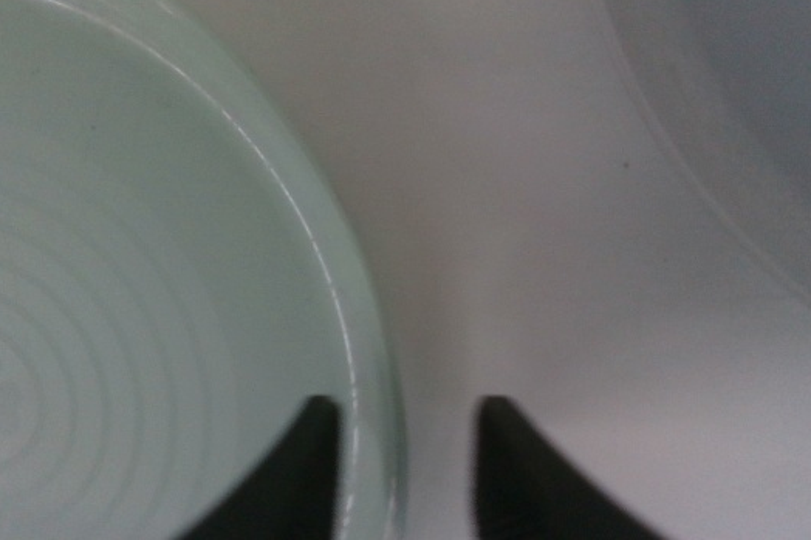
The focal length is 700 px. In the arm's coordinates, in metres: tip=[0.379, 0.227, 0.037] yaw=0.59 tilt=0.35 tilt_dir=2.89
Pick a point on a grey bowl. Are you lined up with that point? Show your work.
Grey bowl: at (787, 124)
Going straight down, the gripper lands at: (428, 407)
Error right in the image ≈ 0.061 m
Error up in the image ≈ 0.055 m
Image right, in the arm's axes = (cos(yaw), sin(yaw)) = (cos(0.59), sin(0.59)) = (0.831, 0.556)
Image up, in the arm's axes = (-sin(yaw), cos(yaw)) = (-0.556, 0.831)
Move = error right × image right + error up × image up = 0.061 × (0.831, 0.556) + 0.055 × (-0.556, 0.831) = (0.020, 0.080) m
Target = tip + move = (0.379, 0.227) + (0.020, 0.080) = (0.399, 0.307) m
Distance to move = √(0.020² + 0.080²) = 0.082 m
Lined up (within 0.02 m)? 0.082 ≥ 0.02, so no
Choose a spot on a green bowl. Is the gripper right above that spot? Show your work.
Green bowl: at (76, 294)
Going straight down, the gripper lands at: (428, 407)
Error right in the image ≈ -0.073 m
Error up in the image ≈ 0.021 m
Image right, in the arm's axes = (cos(yaw), sin(yaw)) = (cos(0.59), sin(0.59)) = (0.831, 0.556)
Image up, in the arm's axes = (-sin(yaw), cos(yaw)) = (-0.556, 0.831)
Move = error right × image right + error up × image up = -0.073 × (0.831, 0.556) + 0.021 × (-0.556, 0.831) = (-0.072, -0.023) m
Target = tip + move = (0.379, 0.227) + (-0.072, -0.023) = (0.307, 0.204) m
Distance to move = √((-0.072)² + (-0.023)²) = 0.076 m
Lined up (within 0.02 m)? 0.076 ≥ 0.02, so no
